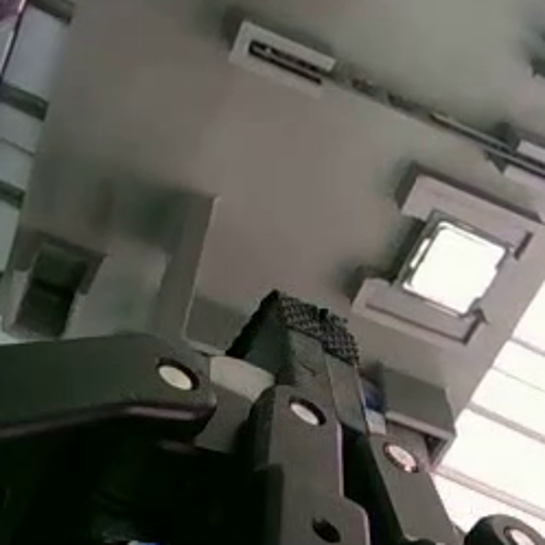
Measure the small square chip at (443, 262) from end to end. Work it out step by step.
Actual span ≈ 3.4 cm
Opposite edges: (416, 249), (489, 285)
Span in pixels = √((489 - 416)² + (285 - 249)²) = 81 px
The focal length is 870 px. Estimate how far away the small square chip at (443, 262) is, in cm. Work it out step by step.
Distance = focal length × actual span / span in pixels = 870 × 3.4 / 81 = 36.5 cm
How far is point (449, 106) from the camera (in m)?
0.33
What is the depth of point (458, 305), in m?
0.36
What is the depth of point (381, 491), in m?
0.12
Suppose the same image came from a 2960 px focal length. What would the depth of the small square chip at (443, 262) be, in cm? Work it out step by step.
Distance = focal length × actual span / span in pixels = 2960 × 3.4 / 81 = 124.2 cm
